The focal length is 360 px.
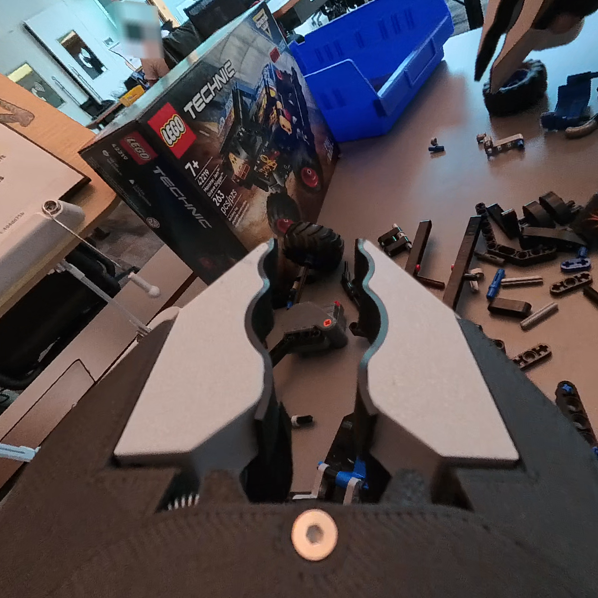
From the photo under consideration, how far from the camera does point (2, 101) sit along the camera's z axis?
12.11 inches

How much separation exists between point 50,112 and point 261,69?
19.0 centimetres

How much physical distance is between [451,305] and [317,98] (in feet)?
1.161

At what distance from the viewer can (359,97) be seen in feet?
1.372

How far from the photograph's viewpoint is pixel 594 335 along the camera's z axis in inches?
7.40

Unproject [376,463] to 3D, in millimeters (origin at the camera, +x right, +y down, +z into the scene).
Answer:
(43, 88, 200)

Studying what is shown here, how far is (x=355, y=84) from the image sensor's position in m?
0.405

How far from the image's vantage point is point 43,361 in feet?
4.391

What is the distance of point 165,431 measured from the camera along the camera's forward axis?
0.069m

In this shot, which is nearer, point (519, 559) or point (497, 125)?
point (519, 559)

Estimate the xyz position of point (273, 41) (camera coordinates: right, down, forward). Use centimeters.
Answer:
(-2.6, -27.8, 37.7)

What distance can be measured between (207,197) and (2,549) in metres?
0.248

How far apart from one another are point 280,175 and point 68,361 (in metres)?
0.403

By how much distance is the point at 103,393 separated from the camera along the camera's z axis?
0.077 m

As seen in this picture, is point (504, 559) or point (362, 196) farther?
point (362, 196)

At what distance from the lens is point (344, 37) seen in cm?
57.3

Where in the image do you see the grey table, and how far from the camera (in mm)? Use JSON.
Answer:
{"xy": [390, 178], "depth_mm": 383}
